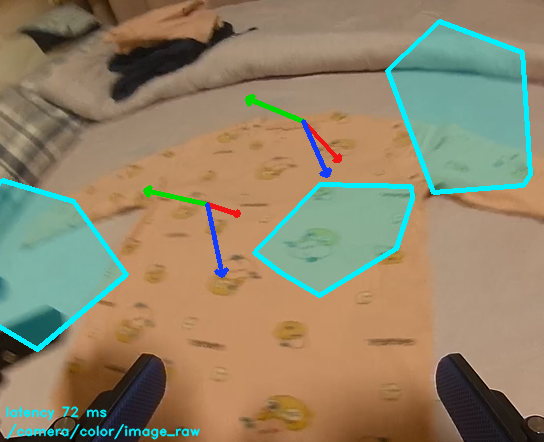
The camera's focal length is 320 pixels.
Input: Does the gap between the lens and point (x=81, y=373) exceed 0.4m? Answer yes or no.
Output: no
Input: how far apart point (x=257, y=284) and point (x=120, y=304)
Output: approximately 0.157m
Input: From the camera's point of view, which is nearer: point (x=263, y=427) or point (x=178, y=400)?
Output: point (x=263, y=427)
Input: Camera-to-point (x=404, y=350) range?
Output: approximately 0.200m
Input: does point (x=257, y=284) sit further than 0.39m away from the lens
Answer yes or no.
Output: no
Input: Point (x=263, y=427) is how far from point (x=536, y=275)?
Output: approximately 0.255m
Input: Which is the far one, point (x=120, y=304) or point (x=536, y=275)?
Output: point (x=120, y=304)
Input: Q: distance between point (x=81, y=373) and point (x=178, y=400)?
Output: approximately 0.128m
